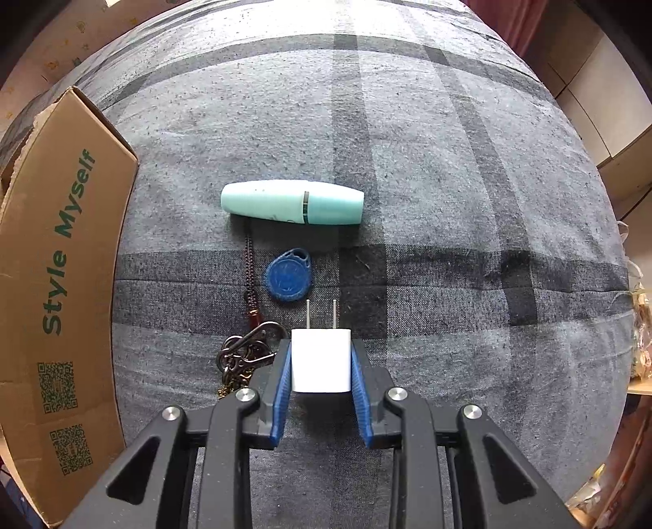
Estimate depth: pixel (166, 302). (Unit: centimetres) 14.2
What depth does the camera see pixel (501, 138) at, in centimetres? 15.9
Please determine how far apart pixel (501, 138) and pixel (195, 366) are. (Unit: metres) 0.309
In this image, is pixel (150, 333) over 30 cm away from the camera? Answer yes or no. no
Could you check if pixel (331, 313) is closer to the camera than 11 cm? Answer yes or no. no
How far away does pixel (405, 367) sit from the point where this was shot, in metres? 0.130
